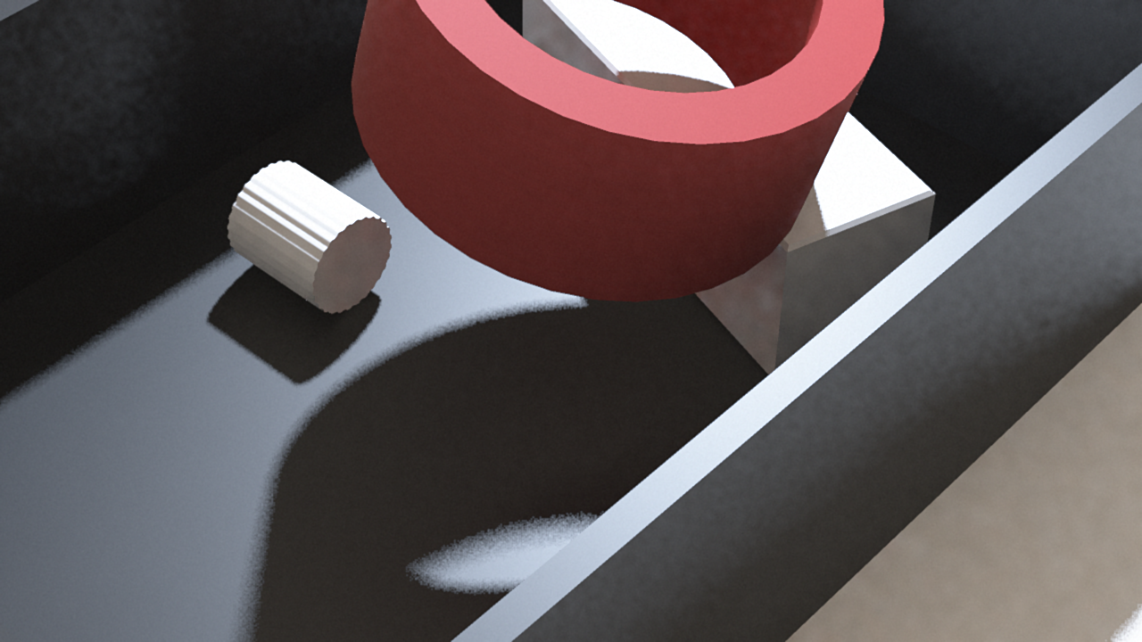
The camera depth at the cap at pixel x=310, y=236 is 49 centimetres.
As for pixel x=425, y=299 and pixel x=857, y=390, the farther away is pixel x=425, y=299.
From the viewpoint of this photo, pixel x=703, y=169 is 42 centimetres away.
The distance between the lens and pixel x=1000, y=324 is 45 centimetres.
In this image, the depth of pixel x=159, y=531 is roughly 46 centimetres.
Pixel x=839, y=304 lies at roughly 49 centimetres from the camera.
